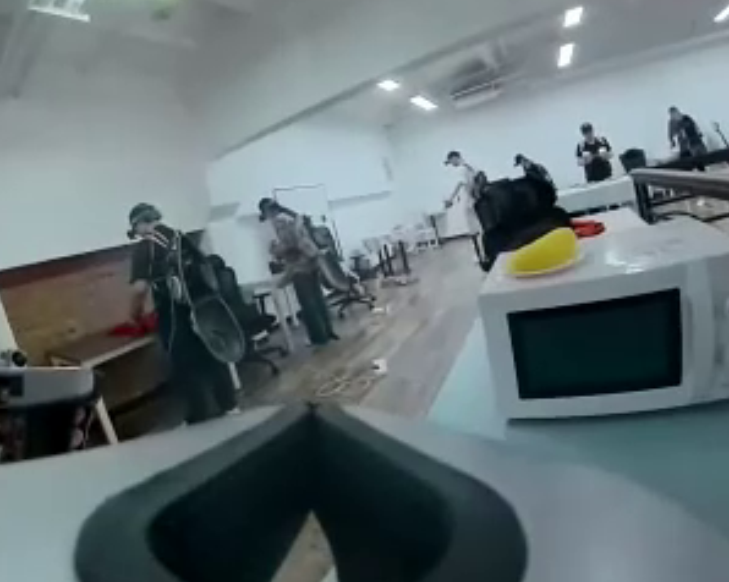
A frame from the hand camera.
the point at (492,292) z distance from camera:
593 mm
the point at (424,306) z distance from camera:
4001 mm
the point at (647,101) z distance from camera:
5036 mm
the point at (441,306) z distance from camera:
3816 mm
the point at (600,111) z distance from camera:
5429 mm
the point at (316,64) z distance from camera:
2521 mm
